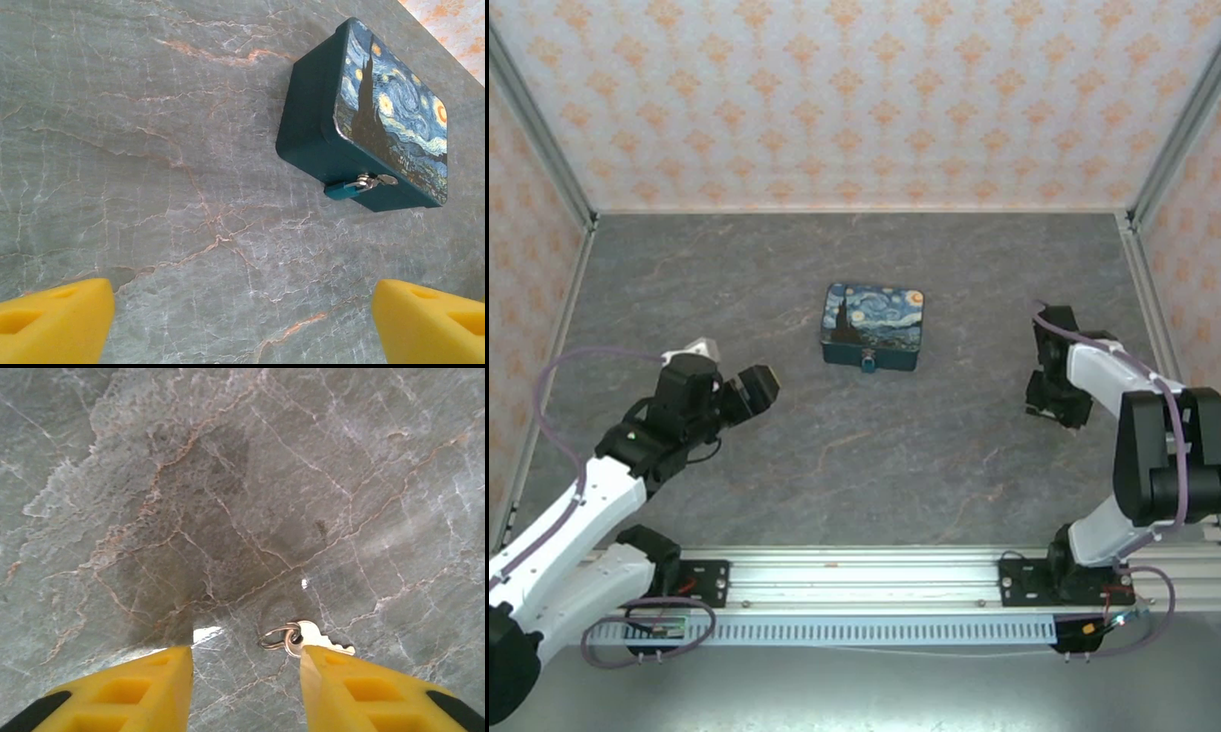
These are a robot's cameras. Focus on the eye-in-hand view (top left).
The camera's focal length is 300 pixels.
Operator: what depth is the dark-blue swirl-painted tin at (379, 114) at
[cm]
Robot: 26.0 cm
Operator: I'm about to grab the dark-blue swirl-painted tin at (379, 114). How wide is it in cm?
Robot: 20.5 cm
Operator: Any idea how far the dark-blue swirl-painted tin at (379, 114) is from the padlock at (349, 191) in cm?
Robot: 7.9 cm
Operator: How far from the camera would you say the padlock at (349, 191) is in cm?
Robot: 29.6 cm
